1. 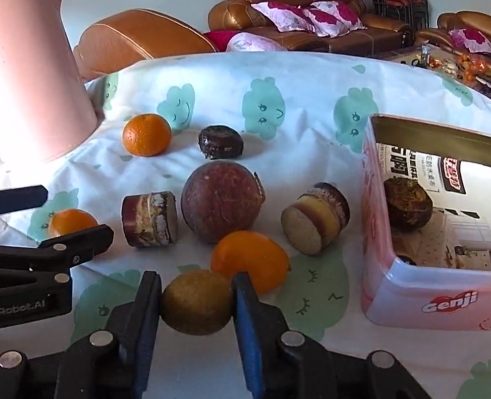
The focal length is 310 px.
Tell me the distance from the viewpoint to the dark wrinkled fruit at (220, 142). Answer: 0.254 m.
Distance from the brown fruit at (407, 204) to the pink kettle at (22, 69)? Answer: 0.364 m.
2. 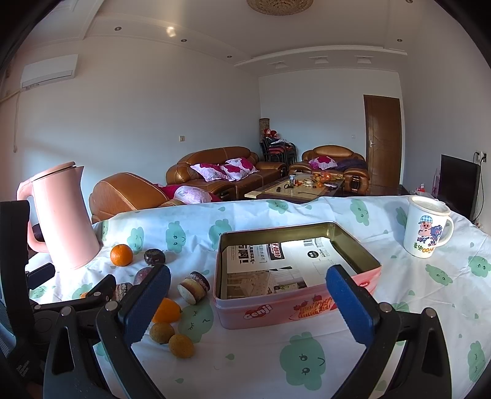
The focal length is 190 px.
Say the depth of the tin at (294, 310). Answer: 0.176 m.
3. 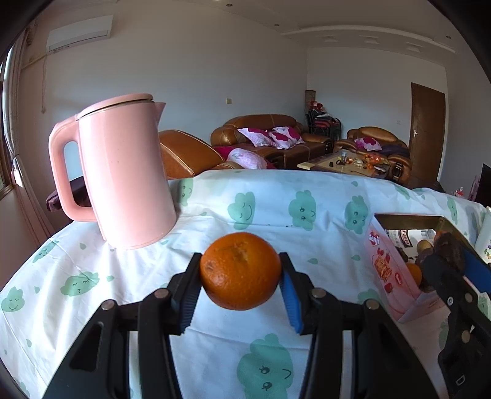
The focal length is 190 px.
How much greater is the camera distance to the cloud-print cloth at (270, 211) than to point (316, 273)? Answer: 0.095 m.
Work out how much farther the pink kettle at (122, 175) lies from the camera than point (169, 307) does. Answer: 0.135 m.
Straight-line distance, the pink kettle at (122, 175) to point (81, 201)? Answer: 1.472 m.
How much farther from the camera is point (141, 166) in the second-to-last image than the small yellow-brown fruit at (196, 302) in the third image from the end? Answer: 2.110 m.
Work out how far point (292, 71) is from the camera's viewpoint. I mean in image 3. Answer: 3.213 m.
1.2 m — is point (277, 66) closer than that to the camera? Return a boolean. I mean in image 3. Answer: False
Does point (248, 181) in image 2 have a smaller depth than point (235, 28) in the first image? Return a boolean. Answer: False
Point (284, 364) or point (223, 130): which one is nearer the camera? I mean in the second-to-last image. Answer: Point (284, 364).
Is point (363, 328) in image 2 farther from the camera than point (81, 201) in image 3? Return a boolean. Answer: False
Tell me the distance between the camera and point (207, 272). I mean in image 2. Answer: 0.277 m.
